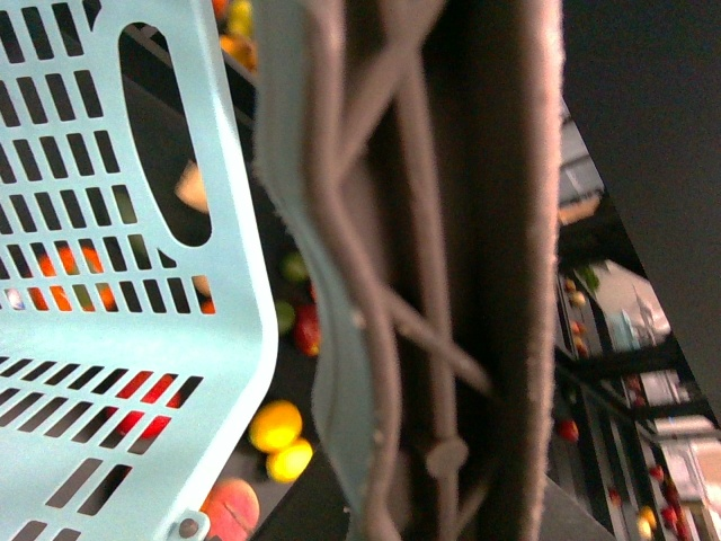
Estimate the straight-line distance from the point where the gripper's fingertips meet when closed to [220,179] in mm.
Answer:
149

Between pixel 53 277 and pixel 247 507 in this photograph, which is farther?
pixel 247 507

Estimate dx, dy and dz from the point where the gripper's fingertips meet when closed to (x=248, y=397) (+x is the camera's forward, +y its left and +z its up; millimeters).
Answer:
(122, 64, -40)

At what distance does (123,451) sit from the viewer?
8.09 inches

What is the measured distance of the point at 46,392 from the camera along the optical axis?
0.243m

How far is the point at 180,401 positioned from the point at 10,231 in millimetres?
151

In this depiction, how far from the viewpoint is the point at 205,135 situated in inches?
7.94

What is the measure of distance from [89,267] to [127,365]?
0.206 ft

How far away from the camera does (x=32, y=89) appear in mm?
231

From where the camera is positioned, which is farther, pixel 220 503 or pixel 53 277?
pixel 220 503

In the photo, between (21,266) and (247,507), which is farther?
(247,507)

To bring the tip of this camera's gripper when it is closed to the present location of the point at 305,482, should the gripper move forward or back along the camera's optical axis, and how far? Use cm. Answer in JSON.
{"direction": "back", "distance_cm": 3.4}

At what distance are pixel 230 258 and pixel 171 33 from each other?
0.106 m

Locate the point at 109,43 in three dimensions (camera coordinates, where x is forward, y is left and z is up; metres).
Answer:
(0.206, 0.116, 0.107)

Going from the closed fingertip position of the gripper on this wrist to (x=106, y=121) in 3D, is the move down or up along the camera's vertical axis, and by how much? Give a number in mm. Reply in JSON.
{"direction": "up", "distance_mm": 96}

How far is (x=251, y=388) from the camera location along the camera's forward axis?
0.227 m

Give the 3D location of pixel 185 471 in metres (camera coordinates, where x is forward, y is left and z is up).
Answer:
(0.188, 0.074, -0.083)

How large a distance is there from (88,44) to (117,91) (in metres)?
0.022

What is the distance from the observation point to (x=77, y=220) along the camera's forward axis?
0.885ft

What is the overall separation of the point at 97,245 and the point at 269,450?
19.52 inches

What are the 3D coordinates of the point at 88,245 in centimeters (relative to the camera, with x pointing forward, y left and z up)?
(26.0, 15.8, 1.7)

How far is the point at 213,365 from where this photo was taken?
0.792 feet

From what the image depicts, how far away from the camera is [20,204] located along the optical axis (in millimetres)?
263

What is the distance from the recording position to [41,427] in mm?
228

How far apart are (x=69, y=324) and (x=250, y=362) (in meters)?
0.127
